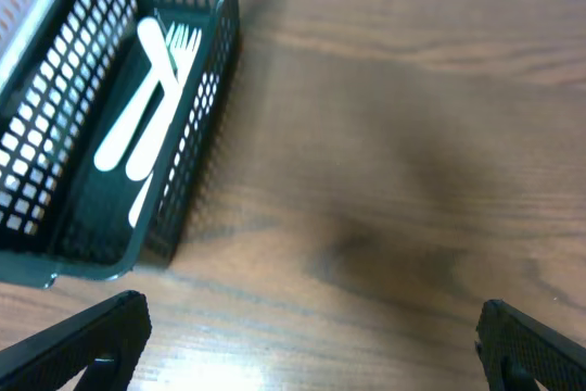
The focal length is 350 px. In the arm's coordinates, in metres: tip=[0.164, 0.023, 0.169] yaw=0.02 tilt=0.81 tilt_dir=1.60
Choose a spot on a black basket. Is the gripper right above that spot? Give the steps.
Black basket: at (49, 229)
Where the gripper would land: (311, 332)
Gap right in the image ≈ -0.208 m
Gap up in the image ≈ 0.072 m
Image right, in the arm's axes = (cos(yaw), sin(yaw)) = (cos(0.02), sin(0.02)) = (1.000, 0.020)
Image up, in the arm's axes = (-sin(yaw), cos(yaw)) = (-0.020, 1.000)
Move = gap right × image right + gap up × image up = -0.208 × (1.000, 0.020) + 0.072 × (-0.020, 1.000) = (-0.209, 0.068) m
Goal = tip + move = (0.164, 0.023) + (-0.209, 0.068) = (-0.045, 0.091) m
Distance to move = √((-0.209)² + 0.068²) = 0.220 m
Lined up (within 0.02 m)? 0.220 ≥ 0.02, so no
